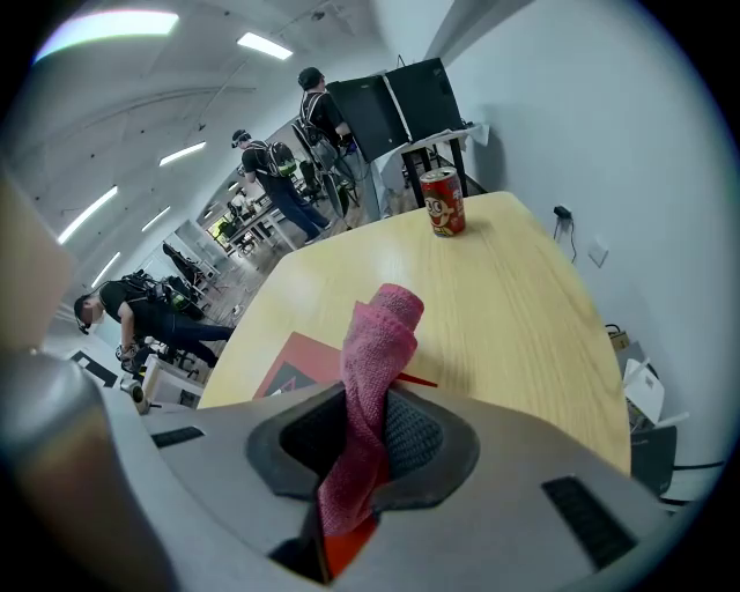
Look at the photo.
**Question:** Would the cloth @ (378, 346) be farther from the viewpoint than pixel (419, 429)? Return a boolean.
**Answer:** true

**Question:** Which is closer to where the photo was taken from, pixel (526, 249) or pixel (356, 315)?
**Answer:** pixel (356, 315)

**Question:** Estimate how far pixel (526, 249) lies from the cloth @ (378, 346) in the physical scene. Answer in m.
**Answer:** around 0.218 m

**Question:** How long would a straight line from pixel (419, 429) to pixel (313, 369) be? Answer in m.
**Answer:** around 0.116 m

